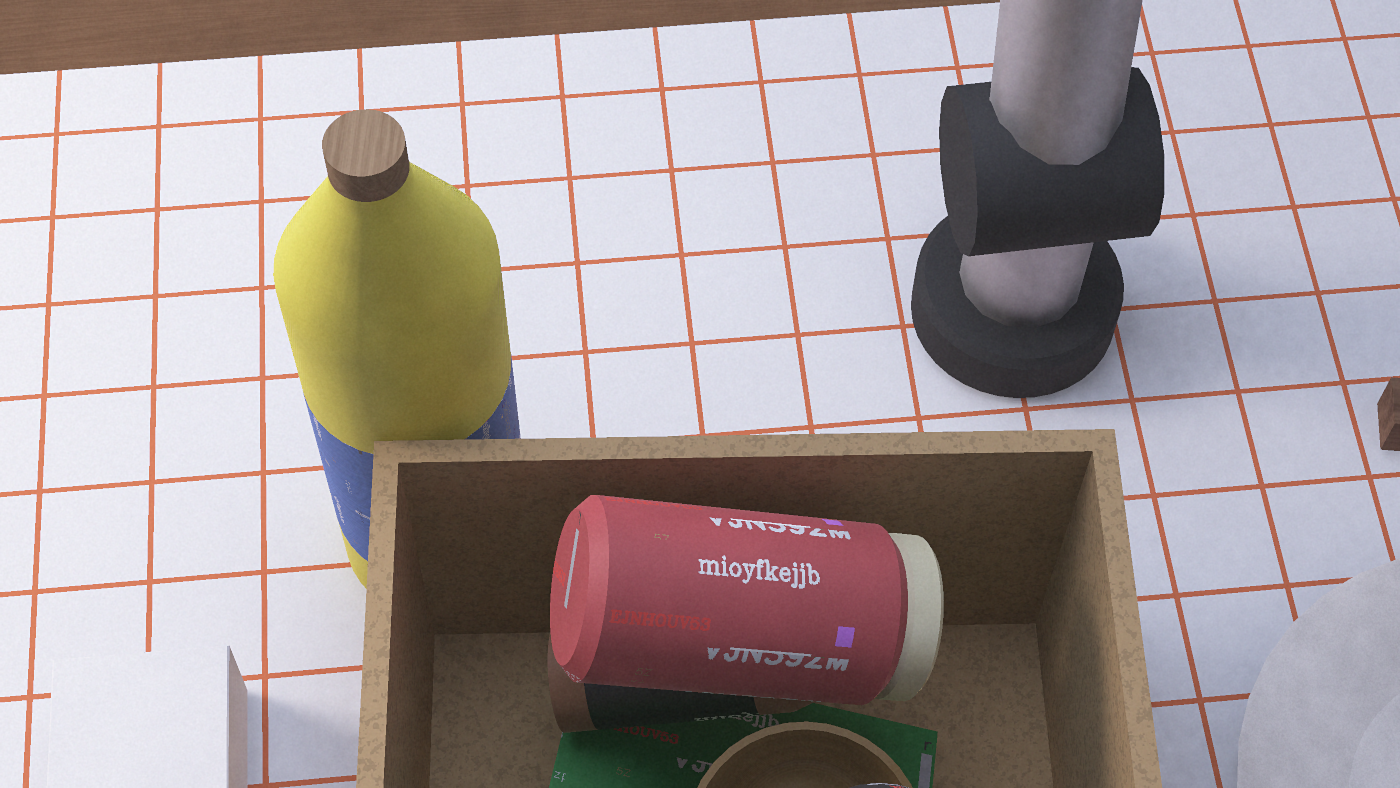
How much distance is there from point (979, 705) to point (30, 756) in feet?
1.413

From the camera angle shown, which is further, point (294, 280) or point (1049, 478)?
point (1049, 478)

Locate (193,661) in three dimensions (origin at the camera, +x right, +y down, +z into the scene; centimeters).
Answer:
(-22.1, 11.7, 100.8)

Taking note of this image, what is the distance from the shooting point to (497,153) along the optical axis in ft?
3.974

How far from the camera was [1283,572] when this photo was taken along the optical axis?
3.588ft

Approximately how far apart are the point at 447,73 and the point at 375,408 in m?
0.374

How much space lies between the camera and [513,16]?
2.207 m

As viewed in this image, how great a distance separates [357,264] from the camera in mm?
855

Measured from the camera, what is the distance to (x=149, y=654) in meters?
1.009

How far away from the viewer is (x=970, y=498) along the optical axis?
96.4 cm

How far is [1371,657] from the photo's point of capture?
1.061m

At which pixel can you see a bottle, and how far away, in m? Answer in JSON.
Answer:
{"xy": [391, 313], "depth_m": 0.866}

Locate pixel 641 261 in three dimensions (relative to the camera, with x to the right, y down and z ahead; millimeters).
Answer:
(-30, -68, 1178)

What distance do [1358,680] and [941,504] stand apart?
0.235 metres

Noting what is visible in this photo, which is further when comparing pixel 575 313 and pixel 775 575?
pixel 575 313

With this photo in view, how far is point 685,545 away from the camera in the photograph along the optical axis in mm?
873

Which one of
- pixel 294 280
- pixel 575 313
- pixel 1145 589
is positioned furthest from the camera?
pixel 575 313

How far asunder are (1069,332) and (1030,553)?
0.494ft
